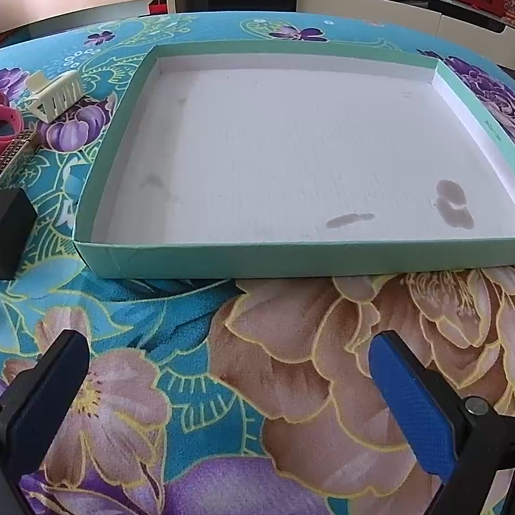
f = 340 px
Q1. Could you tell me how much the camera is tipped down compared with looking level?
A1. 56°

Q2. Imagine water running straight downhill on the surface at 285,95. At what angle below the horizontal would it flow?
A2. 1°

